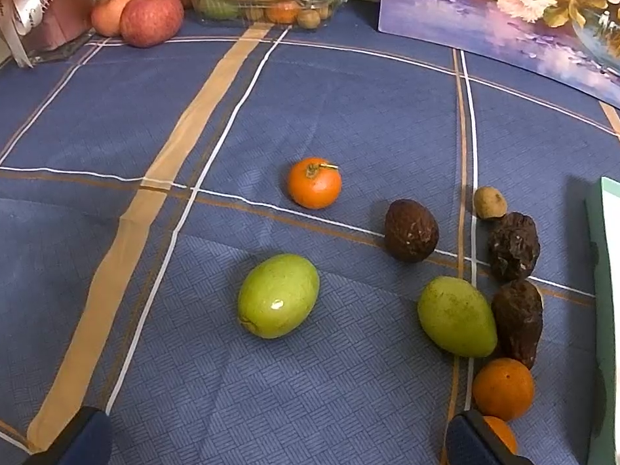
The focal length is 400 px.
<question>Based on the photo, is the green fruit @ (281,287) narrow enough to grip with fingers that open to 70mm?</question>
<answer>Yes</answer>
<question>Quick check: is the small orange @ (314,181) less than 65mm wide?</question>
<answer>Yes</answer>
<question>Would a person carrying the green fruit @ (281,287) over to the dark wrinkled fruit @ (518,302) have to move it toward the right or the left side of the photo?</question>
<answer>Right</answer>
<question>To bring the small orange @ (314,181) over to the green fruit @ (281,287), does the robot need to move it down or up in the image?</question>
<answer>Down</answer>
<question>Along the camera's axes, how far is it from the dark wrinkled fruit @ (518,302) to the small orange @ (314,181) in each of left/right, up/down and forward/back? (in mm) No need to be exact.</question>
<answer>Left 106mm, up 76mm and forward 60mm</answer>
